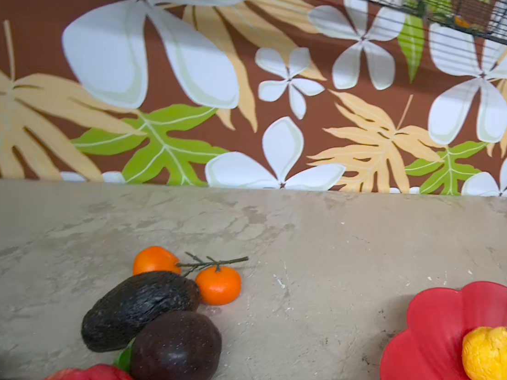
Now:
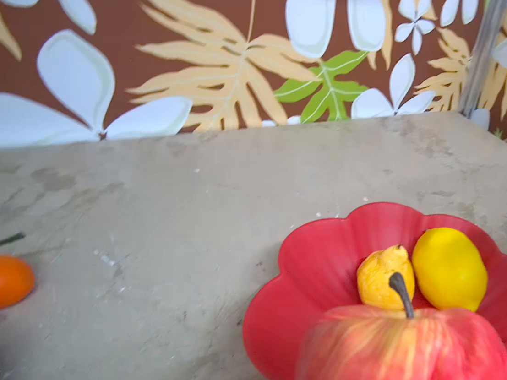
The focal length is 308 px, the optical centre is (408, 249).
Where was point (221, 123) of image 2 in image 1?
[360, 186]
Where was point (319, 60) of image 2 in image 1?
[446, 146]
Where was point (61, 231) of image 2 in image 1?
[255, 255]
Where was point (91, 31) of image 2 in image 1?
[300, 118]
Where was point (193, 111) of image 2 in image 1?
[344, 175]
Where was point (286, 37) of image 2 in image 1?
[425, 128]
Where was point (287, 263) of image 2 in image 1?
[413, 321]
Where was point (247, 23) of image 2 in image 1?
[399, 117]
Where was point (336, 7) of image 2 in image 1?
[470, 108]
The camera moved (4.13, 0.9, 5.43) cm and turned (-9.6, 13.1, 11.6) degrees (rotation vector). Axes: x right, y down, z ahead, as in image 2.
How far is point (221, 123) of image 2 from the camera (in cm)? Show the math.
Match in image 1: (360, 186)
Lens distortion: small, but non-square pixels can throw off triangulation
Estimated depth ≈ 50.2 cm
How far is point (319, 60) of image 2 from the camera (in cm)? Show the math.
Match in image 1: (446, 146)
Lens distortion: small, but non-square pixels can throw off triangulation
Estimated depth ≈ 53.8 cm
